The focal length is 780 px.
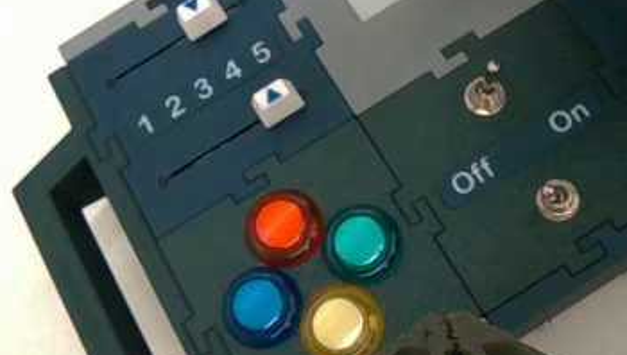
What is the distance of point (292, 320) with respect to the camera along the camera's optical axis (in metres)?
0.311

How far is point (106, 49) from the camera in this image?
0.371 m

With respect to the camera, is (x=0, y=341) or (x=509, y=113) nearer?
(x=509, y=113)

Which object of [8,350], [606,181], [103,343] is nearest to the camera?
[606,181]

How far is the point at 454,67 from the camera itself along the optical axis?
1.082 feet

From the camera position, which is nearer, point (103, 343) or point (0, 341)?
point (103, 343)

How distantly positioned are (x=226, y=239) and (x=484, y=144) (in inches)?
4.50

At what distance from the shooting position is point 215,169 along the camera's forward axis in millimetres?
340

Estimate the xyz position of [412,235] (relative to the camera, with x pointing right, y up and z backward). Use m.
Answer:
(0.041, -0.024, -0.312)

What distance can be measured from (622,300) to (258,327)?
179 millimetres

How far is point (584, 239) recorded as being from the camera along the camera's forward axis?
0.972 feet

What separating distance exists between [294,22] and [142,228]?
11.3 cm

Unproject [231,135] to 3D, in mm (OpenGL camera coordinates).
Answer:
(-34, 18, -344)

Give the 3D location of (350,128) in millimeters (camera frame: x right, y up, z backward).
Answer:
(17, 21, -332)

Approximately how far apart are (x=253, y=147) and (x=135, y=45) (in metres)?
0.078

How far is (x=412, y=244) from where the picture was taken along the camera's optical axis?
31.1cm

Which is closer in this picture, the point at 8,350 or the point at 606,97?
the point at 606,97

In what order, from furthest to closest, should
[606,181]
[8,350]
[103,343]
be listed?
1. [8,350]
2. [103,343]
3. [606,181]

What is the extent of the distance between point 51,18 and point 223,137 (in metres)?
0.190

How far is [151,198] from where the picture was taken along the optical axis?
1.124 feet

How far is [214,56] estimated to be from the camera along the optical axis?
358 millimetres

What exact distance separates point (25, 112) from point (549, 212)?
30.6 centimetres

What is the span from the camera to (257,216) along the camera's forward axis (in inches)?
12.65
